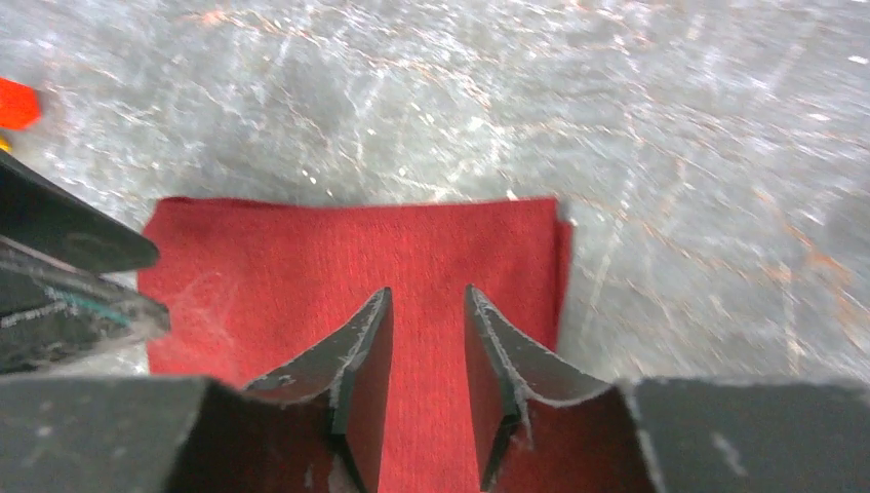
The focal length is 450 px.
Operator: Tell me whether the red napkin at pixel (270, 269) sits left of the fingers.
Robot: Yes
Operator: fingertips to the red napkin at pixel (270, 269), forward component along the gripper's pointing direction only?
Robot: Close to 0.064 m.
